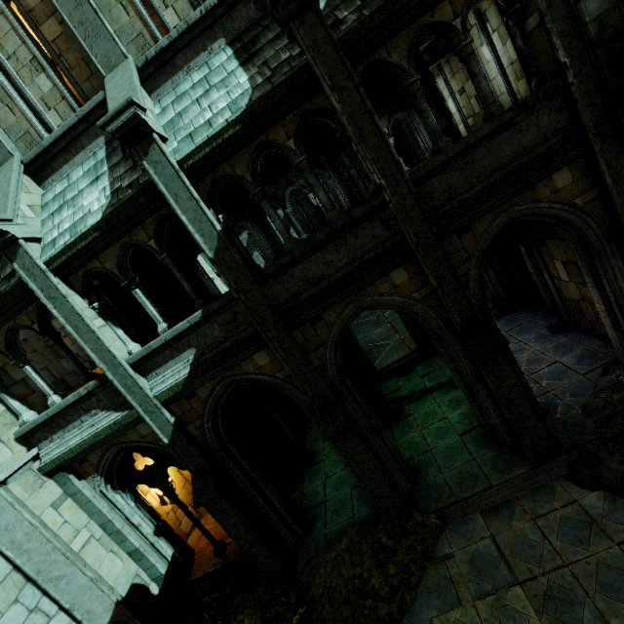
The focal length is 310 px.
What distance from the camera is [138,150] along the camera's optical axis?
5262 mm

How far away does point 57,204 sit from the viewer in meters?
6.38

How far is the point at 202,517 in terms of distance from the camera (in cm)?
1032

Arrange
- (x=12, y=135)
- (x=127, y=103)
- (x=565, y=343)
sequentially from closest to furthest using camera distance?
(x=127, y=103), (x=12, y=135), (x=565, y=343)

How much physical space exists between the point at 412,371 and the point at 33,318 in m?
11.0

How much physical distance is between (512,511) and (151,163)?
30.2ft

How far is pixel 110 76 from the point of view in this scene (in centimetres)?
606

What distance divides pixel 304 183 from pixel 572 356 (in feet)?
30.9

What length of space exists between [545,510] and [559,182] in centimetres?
589

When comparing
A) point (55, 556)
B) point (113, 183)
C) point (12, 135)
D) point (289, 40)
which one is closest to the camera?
point (289, 40)

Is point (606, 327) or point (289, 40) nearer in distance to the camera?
point (289, 40)

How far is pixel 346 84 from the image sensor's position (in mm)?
4938

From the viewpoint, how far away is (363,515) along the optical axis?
7.55 m

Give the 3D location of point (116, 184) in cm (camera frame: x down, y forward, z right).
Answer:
(-236, 578, -362)

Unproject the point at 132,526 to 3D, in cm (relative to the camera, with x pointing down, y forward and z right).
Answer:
(528, 770, -444)

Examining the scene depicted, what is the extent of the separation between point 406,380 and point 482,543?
5.91 m

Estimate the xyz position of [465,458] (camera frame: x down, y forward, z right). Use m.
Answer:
(3.43, 7.30, 3.59)

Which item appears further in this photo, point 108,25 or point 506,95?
point 506,95

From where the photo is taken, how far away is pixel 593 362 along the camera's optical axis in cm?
757

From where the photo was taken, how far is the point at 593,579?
464 centimetres

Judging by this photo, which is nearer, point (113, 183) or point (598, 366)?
point (113, 183)

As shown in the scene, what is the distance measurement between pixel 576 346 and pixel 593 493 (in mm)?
4143

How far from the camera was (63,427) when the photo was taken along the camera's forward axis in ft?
22.9
